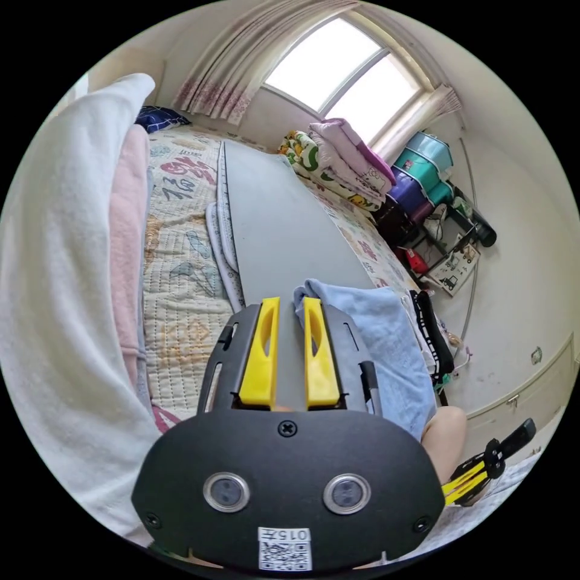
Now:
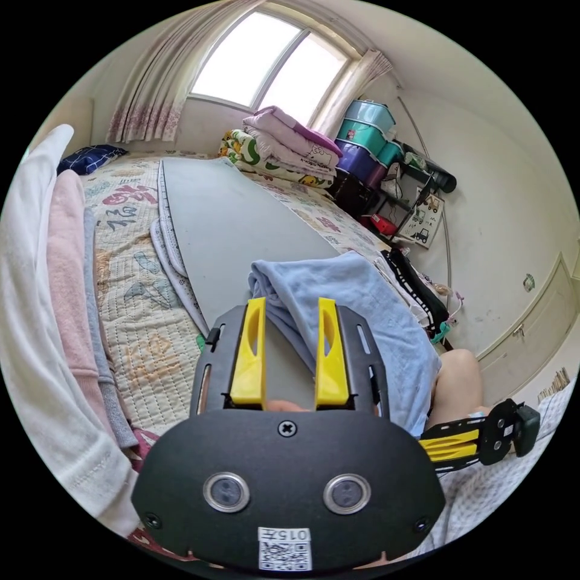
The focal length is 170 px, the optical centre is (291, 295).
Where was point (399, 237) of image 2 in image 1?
[428, 278]
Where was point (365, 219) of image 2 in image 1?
[401, 251]
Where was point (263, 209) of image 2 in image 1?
[314, 220]
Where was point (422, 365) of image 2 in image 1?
[421, 409]
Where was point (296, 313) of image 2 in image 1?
hidden
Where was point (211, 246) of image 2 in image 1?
[264, 246]
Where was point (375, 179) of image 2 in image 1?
[420, 214]
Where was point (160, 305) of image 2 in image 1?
[204, 291]
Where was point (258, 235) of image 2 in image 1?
[307, 247]
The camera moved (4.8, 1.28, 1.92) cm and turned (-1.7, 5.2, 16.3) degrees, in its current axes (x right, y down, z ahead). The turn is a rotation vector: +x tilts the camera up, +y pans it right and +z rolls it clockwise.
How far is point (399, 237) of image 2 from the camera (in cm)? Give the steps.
In image 1: (428, 278)
Lens distortion: too large to triangulate
Depth by eye ≈ 186.3 cm
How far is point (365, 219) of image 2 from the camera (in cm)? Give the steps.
In image 1: (401, 251)
Lens distortion: too large to triangulate
Depth by eye ≈ 198.9 cm
